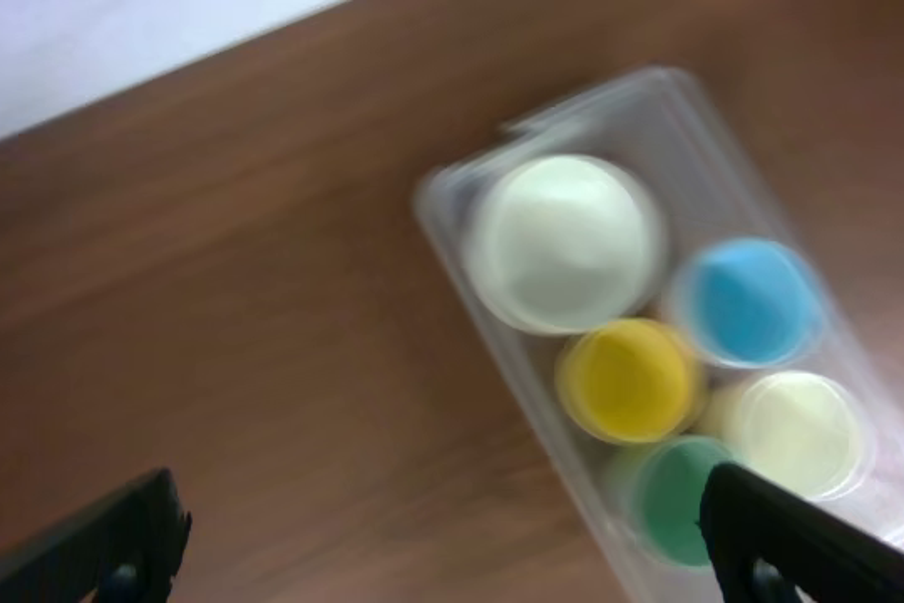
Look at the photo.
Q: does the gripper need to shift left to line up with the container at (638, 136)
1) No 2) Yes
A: 1) No
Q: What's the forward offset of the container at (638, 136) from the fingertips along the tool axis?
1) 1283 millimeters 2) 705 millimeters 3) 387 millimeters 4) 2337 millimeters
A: 3) 387 millimeters
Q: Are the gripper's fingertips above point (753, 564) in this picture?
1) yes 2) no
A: 1) yes
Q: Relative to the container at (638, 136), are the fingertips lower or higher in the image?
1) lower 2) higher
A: 1) lower
